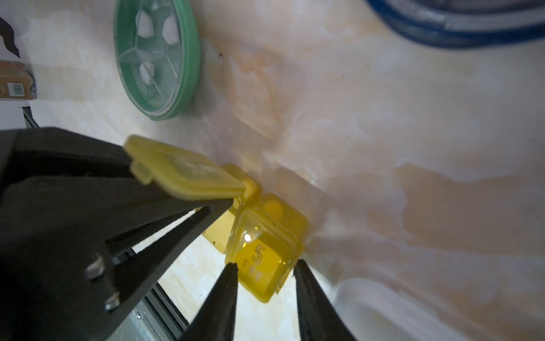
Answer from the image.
Tell me the gap between the fingertips and the yellow box at (271, 228).
~0.9 inches
